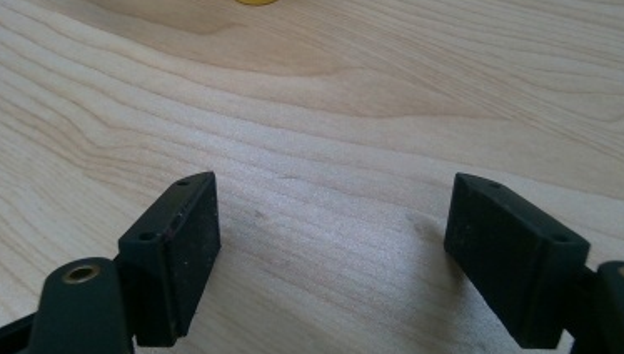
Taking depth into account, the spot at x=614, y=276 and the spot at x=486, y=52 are 10.9 centimetres apart.
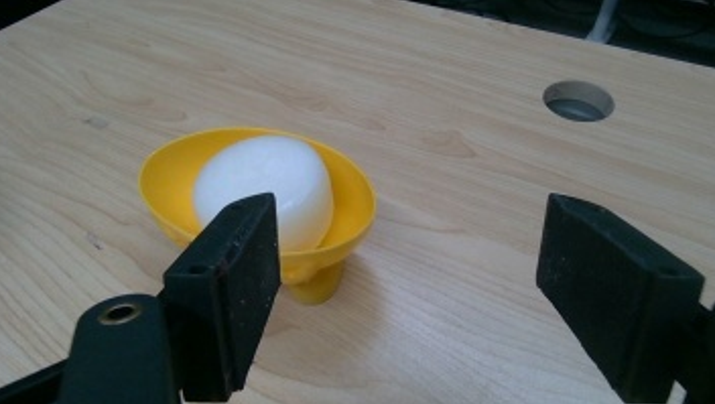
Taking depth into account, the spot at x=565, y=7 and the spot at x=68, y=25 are 169.2 centimetres apart.
